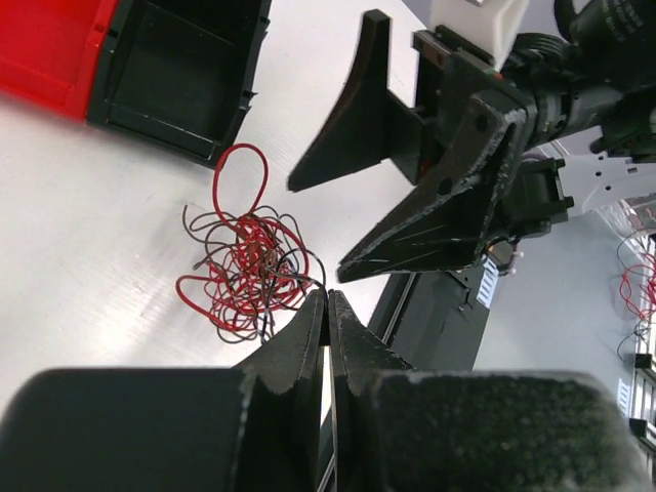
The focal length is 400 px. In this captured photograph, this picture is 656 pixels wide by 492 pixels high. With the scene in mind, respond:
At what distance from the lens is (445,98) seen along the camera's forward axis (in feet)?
0.69

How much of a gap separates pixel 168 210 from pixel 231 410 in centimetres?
38.3

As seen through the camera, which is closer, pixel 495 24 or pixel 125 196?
pixel 495 24

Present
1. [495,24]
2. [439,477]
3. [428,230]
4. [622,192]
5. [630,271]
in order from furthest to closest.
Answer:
[630,271] > [622,192] > [428,230] > [495,24] > [439,477]

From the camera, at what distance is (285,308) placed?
40.2 centimetres

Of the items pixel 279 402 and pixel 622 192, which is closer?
pixel 279 402

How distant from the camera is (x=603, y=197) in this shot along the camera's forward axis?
1.421 ft

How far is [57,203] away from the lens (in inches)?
13.32

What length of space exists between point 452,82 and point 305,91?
1.082 feet

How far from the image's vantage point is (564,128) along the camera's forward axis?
230 millimetres

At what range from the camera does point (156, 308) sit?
36.0 cm

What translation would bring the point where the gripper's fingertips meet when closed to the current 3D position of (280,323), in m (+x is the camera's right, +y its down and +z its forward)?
(-0.050, 0.056, 0.264)

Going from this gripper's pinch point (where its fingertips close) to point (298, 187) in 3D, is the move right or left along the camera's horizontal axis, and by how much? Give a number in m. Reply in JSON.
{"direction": "left", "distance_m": 0.021}

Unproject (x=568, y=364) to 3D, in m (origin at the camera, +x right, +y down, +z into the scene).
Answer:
(0.387, 0.182, 0.648)

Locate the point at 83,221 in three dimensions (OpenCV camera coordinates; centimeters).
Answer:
(-21.4, -2.6, 34.5)

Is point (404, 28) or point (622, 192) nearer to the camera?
point (622, 192)

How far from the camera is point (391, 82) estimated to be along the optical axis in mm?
576

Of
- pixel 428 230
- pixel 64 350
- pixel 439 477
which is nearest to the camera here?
pixel 439 477

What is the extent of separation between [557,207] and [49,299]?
0.51 meters

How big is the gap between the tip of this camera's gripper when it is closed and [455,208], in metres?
0.10

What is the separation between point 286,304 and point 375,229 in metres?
0.21

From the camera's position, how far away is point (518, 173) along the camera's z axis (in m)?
0.48

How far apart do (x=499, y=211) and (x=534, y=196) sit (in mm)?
44

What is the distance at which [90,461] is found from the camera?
29 millimetres

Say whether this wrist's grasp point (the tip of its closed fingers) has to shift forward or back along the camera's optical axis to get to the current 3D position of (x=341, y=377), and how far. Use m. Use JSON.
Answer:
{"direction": "back", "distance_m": 0.079}

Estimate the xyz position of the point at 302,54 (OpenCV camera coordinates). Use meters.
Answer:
(-0.035, -0.250, 0.507)
